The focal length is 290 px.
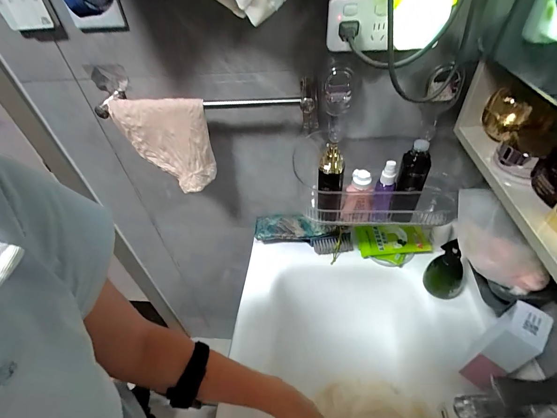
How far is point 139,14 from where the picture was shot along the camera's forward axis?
47.6 centimetres

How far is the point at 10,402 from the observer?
157 mm

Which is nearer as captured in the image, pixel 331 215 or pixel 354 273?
pixel 331 215

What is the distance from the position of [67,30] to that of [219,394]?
24.08 inches

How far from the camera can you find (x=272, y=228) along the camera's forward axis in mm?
708

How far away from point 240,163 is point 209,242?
0.986ft

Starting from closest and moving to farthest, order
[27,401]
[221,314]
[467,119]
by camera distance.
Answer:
1. [27,401]
2. [467,119]
3. [221,314]

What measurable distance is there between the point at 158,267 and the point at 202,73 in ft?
1.98

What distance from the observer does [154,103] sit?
49.6cm

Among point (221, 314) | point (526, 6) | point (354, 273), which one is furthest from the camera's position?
point (221, 314)

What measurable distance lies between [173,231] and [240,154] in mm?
345

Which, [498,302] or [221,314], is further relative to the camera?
[221,314]

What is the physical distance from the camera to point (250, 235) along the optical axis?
782 mm

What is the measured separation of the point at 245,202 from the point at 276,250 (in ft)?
0.46

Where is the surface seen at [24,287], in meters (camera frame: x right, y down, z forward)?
(-0.155, 0.048, 0.176)

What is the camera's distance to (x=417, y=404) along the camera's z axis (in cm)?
50.0

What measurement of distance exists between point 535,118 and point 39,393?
0.61 metres

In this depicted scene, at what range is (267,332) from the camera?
0.64 metres

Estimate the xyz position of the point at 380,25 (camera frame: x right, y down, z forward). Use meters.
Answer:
(0.142, -0.255, 0.401)

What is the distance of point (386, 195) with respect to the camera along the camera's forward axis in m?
0.49

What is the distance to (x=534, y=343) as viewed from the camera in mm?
365

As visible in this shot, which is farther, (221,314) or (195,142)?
(221,314)

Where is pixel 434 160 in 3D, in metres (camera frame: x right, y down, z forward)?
(0.311, -0.097, 0.576)
